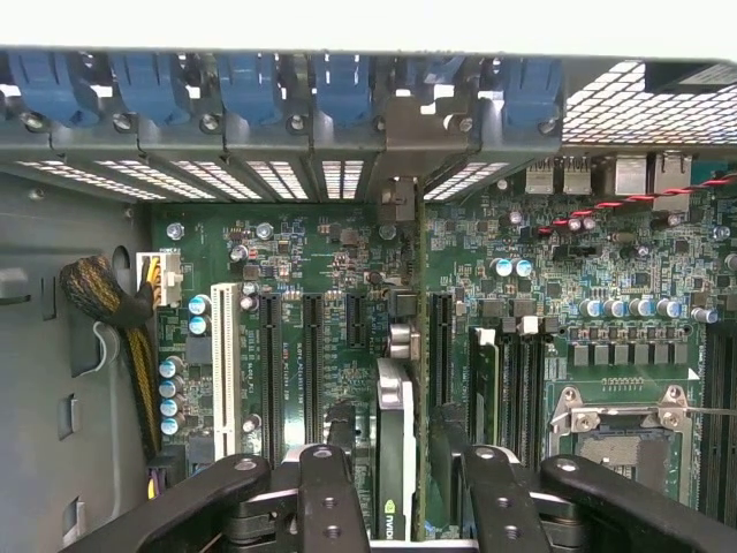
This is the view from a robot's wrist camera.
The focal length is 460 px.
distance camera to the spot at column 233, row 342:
207 millimetres
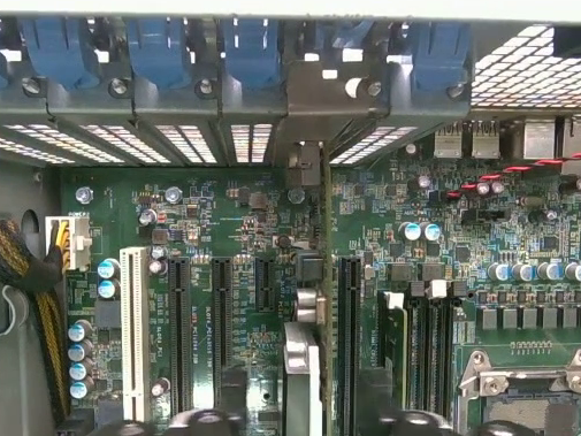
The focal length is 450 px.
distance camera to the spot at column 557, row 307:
229 millimetres
